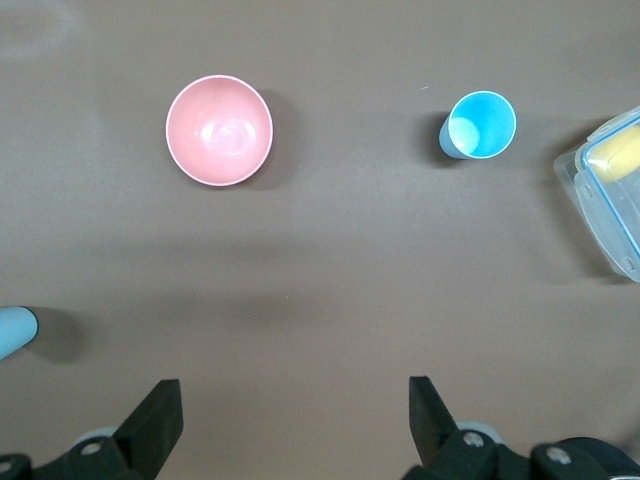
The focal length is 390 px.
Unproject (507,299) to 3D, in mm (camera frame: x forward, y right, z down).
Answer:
(535, 257, 80)

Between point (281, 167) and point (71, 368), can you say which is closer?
point (281, 167)

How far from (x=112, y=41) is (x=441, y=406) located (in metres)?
0.609

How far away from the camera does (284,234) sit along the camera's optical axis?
1.761ft

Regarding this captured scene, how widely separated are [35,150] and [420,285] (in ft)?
1.876

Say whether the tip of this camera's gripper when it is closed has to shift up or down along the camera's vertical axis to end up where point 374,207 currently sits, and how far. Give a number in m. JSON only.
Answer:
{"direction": "up", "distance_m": 0.106}

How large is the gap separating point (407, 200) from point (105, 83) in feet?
1.461

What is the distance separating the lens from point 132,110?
20.87 inches

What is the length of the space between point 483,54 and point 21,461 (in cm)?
58.7

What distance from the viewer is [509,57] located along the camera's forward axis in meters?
0.507

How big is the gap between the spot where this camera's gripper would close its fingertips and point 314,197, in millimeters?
387

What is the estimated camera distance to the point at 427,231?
53.0 cm

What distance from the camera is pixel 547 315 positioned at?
1.756 feet

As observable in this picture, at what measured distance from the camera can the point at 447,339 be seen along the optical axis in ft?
1.779

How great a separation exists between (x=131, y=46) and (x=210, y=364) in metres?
0.456

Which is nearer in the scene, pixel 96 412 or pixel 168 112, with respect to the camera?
pixel 168 112

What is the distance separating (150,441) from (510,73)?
1.870ft

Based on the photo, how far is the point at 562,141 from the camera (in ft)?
1.687

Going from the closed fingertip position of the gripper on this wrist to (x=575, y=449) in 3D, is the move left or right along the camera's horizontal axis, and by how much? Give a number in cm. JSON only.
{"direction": "right", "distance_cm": 7.5}

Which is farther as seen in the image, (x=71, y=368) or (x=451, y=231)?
(x=71, y=368)

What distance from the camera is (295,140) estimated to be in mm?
526

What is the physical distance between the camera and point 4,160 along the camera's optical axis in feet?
1.777

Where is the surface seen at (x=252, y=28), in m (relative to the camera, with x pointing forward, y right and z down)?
(0.516, -0.094, -0.286)

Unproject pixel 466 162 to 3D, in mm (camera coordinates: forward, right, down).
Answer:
(522, 195, -107)

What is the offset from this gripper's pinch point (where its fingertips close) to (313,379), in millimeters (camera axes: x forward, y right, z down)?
(390, -2, 138)
